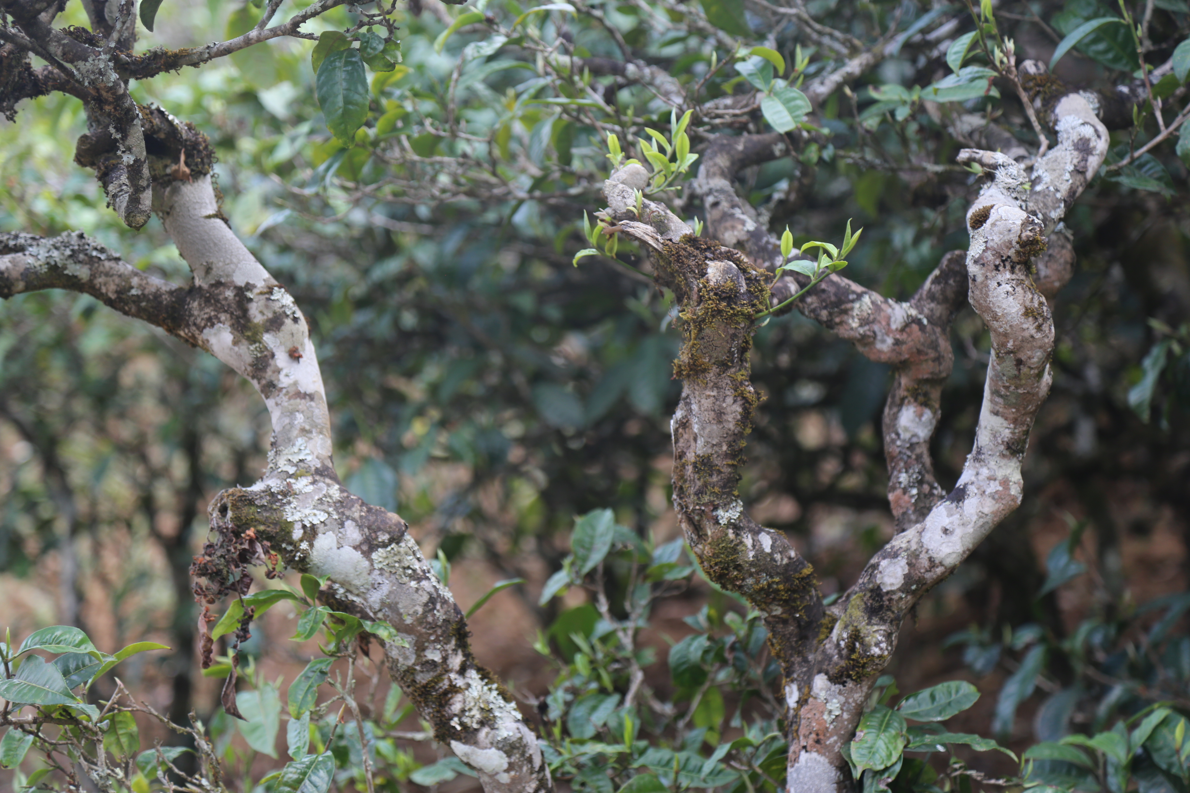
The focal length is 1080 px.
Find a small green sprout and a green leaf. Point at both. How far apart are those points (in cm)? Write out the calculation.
Small green sprout: pixel (815, 266), depth ≈ 57.2 cm
Green leaf: pixel (951, 739), depth ≈ 62.3 cm
Offset in the image plane ≈ 28.0 cm
Depth offset = 62.3 - 57.2 = 5.1 cm
Straight-line distance = sqrt(offset in the image plane^2 + depth offset^2) = sqrt(28.0^2 + 5.1^2) = 28.5 cm
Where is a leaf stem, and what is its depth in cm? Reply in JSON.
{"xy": [788, 301], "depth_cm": 58.7}
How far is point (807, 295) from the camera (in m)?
0.640
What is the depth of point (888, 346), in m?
0.638
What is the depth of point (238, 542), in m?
0.563
